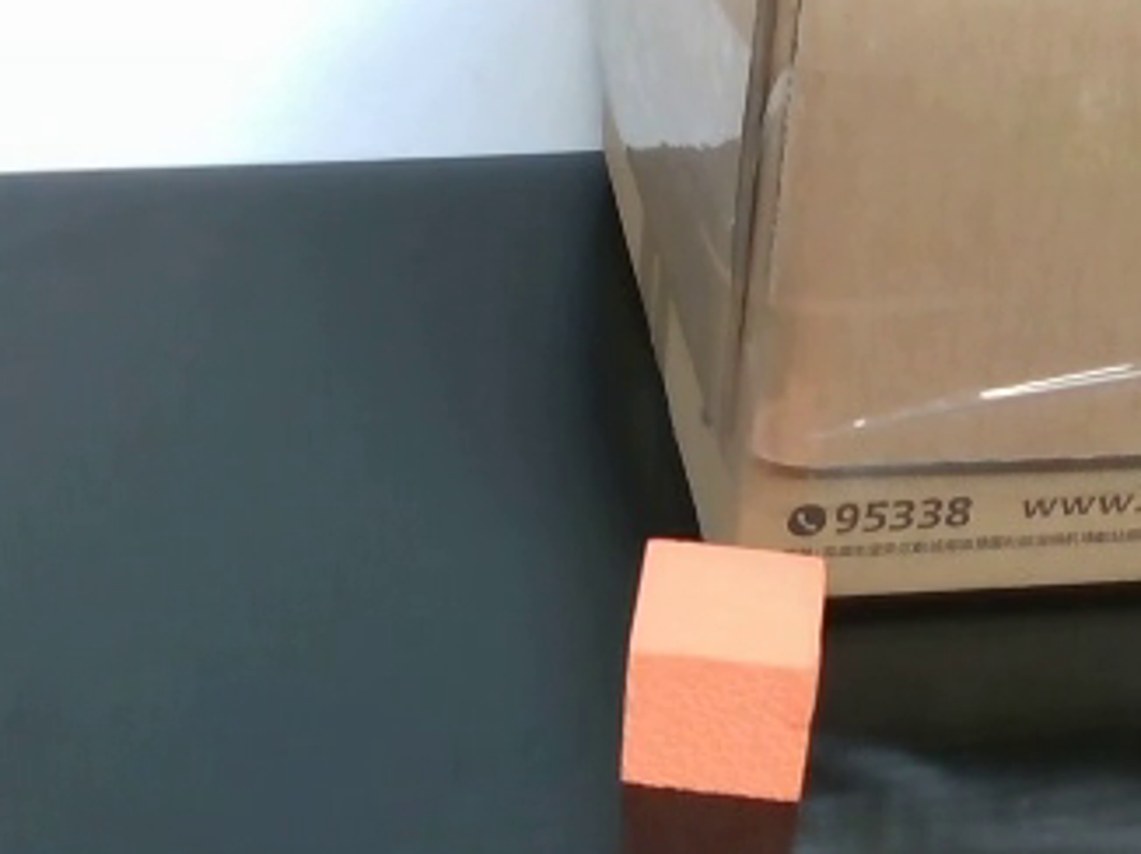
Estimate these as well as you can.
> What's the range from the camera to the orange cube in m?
0.414m
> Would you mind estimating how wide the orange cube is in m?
0.038m
